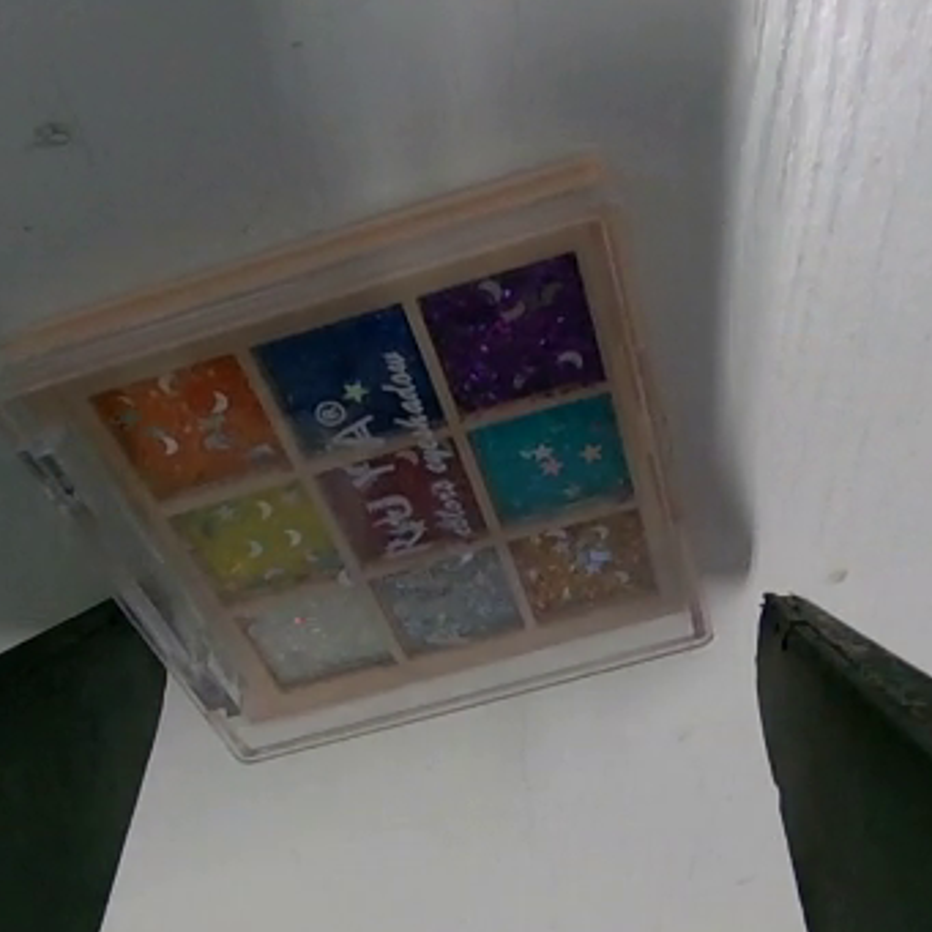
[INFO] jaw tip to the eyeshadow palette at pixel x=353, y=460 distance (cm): 3.2
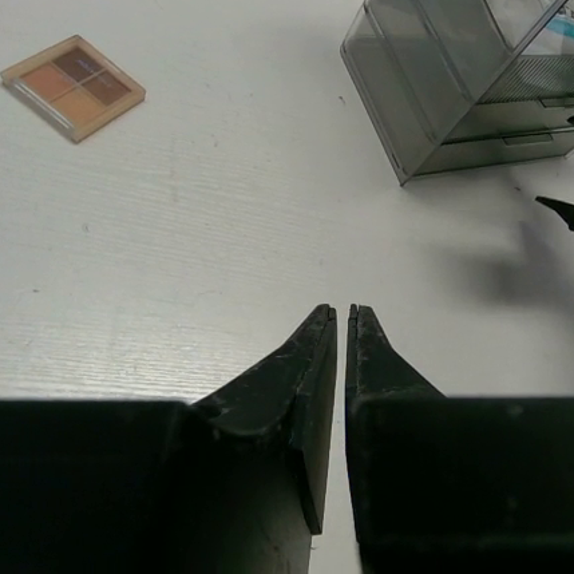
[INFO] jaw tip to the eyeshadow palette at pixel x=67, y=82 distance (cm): 34.4
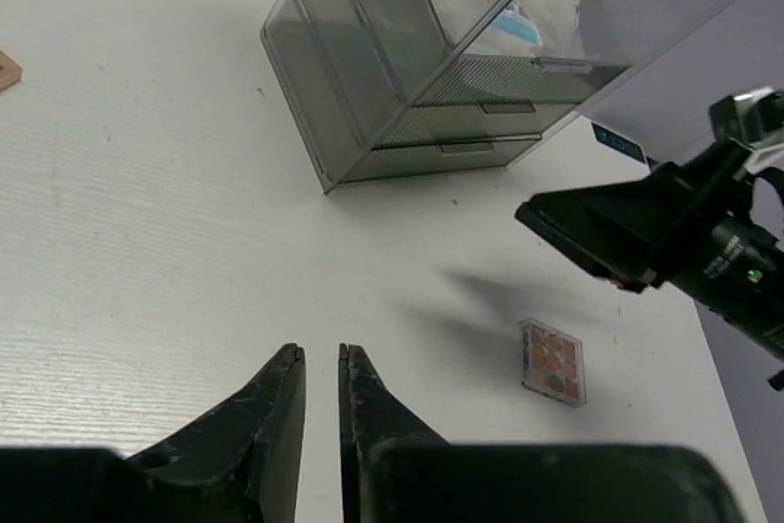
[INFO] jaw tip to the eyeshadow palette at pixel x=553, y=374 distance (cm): 41.9
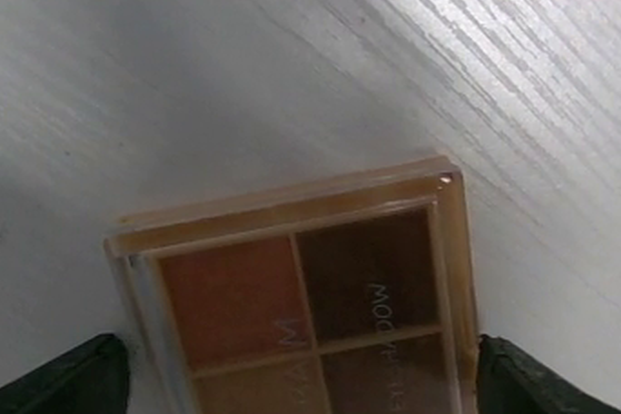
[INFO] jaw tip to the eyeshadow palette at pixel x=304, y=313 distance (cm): 1.1
